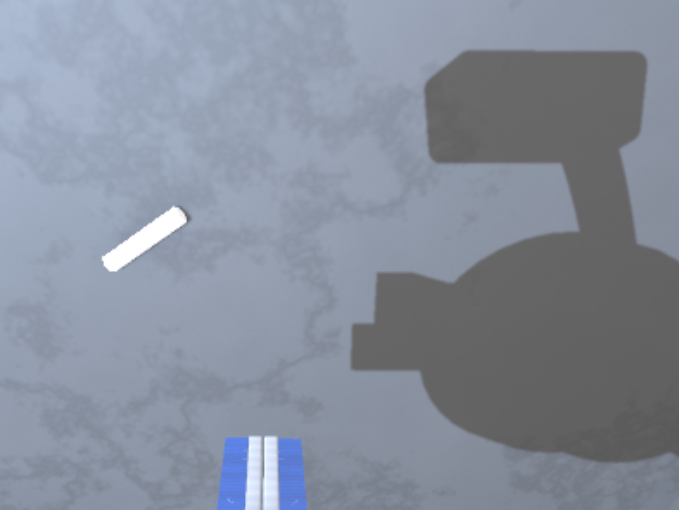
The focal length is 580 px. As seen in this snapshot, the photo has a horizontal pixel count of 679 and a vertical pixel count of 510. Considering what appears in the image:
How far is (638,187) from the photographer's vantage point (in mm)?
210

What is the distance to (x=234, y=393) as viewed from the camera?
221mm

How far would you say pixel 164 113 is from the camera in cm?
16.9

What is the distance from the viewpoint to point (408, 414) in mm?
241

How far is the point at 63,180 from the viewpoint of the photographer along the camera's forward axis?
172 mm

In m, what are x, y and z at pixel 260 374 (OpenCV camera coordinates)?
(-0.031, 0.046, 0.219)

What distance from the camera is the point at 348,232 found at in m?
0.20

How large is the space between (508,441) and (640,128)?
5.34 inches

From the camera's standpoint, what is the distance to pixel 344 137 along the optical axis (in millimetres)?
183

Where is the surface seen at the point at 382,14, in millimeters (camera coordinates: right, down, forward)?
(11, -66, 169)

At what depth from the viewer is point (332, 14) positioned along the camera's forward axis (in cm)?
16.6

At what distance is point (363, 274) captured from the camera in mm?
206

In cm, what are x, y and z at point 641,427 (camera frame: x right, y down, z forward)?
(13.0, 7.6, 26.7)

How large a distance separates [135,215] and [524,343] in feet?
0.51
